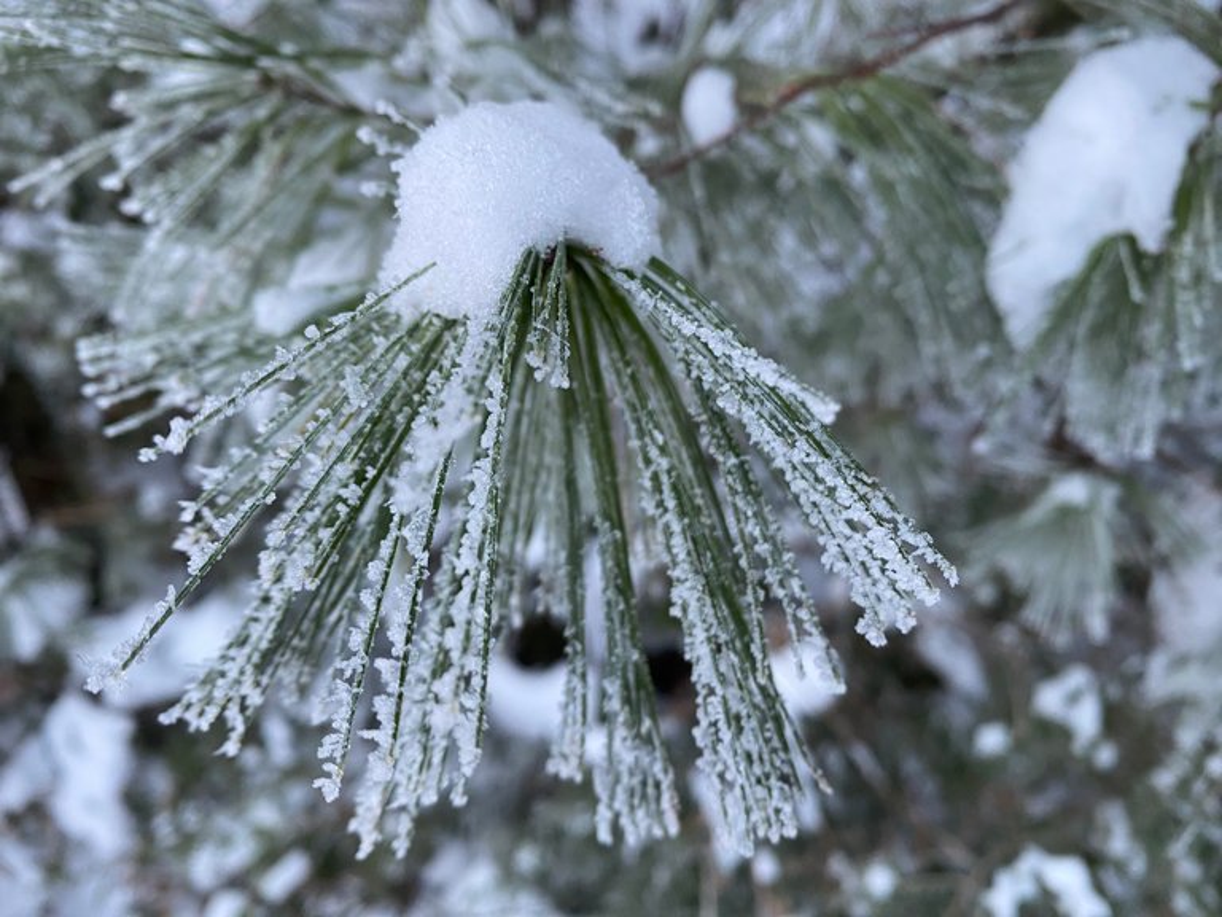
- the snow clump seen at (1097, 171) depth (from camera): 20 cm
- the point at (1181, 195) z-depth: 18 cm
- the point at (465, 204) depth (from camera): 14 cm
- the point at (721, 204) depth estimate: 24 cm
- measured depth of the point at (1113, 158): 19 cm
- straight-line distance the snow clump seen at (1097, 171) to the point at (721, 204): 8 cm
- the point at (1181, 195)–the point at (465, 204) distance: 12 cm
